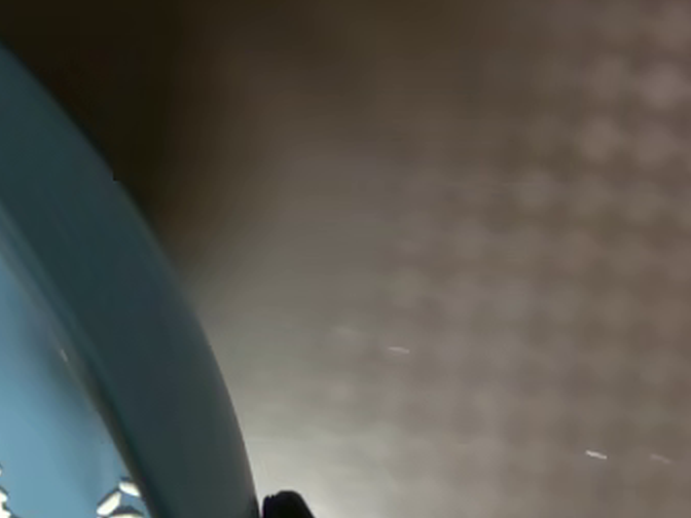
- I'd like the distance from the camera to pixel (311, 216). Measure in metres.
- Roughly 0.213 metres
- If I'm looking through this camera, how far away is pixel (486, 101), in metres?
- Roughly 0.217 metres
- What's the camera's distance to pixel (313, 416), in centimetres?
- Roughly 22.2 centimetres
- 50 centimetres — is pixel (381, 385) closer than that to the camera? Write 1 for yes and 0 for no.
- 1
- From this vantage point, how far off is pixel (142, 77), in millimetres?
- Roughly 199 millimetres
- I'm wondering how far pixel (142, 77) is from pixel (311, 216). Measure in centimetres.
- Roughly 6.7 centimetres
